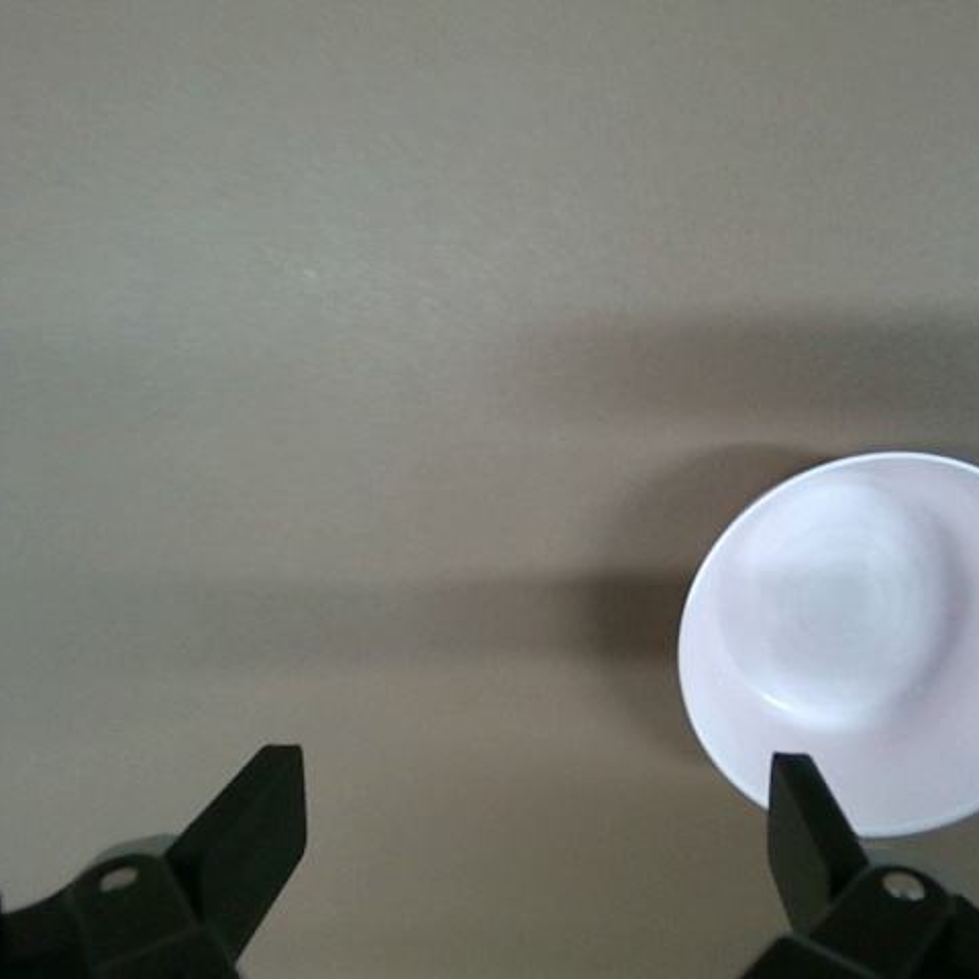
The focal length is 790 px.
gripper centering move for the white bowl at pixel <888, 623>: right by 11 centimeters; up by 1 centimeter
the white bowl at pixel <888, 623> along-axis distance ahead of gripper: 10 centimeters
